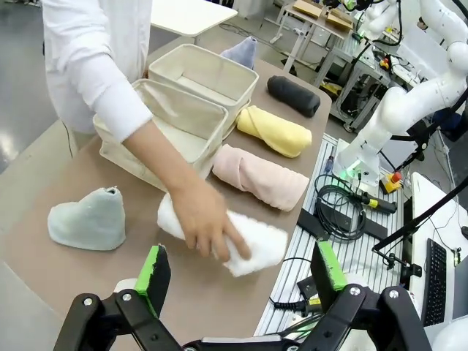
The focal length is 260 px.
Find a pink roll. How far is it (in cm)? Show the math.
Location: (275, 184)
Edges: (215, 159), (301, 196)
Size in pixels = √((301 - 215)² + (196 - 159)²) = 94 px
True size ≈ 23.4 cm
Distance = focal length × true size / size in pixels = 260 × 23.4 / 94 = 64.7 cm
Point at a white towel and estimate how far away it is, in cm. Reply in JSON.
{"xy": [267, 240], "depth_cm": 48.2}
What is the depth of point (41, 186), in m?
1.360
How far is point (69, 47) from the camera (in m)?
0.397
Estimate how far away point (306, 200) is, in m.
0.915
